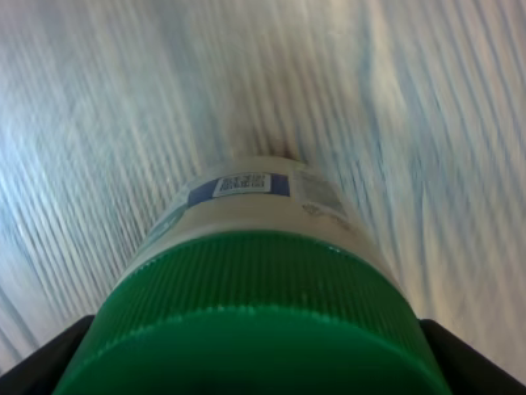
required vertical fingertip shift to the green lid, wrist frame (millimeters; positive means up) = 27
